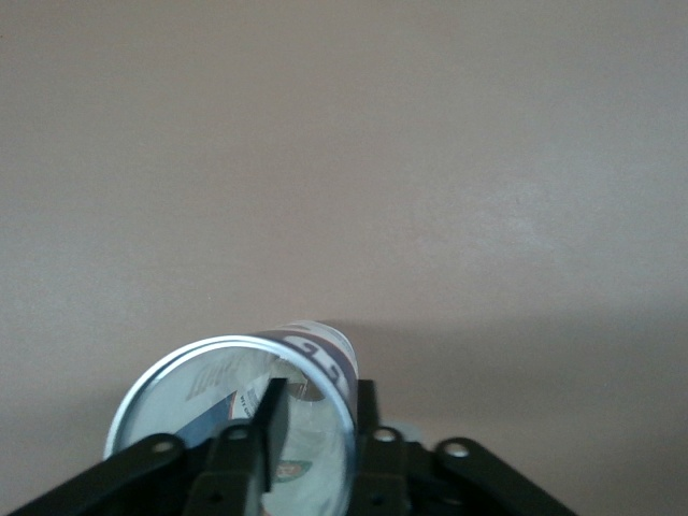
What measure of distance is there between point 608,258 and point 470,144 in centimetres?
15.0

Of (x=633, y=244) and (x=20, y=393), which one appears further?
(x=633, y=244)

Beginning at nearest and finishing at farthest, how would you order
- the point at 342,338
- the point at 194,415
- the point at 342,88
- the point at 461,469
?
the point at 461,469 → the point at 194,415 → the point at 342,338 → the point at 342,88

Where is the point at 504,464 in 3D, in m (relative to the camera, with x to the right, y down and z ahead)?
(0.040, 0.052, 0.106)

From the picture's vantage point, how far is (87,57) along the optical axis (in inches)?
13.85

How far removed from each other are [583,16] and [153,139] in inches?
15.45

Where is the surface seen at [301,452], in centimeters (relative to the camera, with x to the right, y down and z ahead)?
(-2.1, 8.6, 18.8)

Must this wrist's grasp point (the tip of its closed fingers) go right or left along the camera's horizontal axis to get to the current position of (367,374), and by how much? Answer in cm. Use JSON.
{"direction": "right", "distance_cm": 2.6}

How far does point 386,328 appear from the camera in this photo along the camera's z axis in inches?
13.23

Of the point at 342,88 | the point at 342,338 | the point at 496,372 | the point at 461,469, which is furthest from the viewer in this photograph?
the point at 342,88

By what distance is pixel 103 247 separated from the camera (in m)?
0.34

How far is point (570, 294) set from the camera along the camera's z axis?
1.124ft

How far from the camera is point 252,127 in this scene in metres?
0.35

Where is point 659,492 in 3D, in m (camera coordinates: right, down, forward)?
(0.246, 0.182, 0.327)

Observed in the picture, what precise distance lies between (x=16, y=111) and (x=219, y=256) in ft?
0.69

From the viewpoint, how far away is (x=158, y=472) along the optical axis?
0.342ft

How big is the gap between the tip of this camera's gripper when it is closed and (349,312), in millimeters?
174

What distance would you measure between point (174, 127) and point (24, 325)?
0.654 feet

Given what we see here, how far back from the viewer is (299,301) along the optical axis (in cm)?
33.6

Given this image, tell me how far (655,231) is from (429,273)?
197mm

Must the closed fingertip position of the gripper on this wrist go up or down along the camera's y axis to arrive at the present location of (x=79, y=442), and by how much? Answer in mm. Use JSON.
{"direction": "down", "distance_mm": 77}

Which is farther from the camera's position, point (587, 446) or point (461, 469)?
point (587, 446)

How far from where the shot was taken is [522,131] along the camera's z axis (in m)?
0.36

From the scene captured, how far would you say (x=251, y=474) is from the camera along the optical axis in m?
0.10

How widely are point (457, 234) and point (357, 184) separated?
0.305 ft

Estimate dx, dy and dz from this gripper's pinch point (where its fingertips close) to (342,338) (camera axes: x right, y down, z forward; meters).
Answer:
(0.007, -0.006, 0.149)

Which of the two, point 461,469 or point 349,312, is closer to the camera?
point 461,469
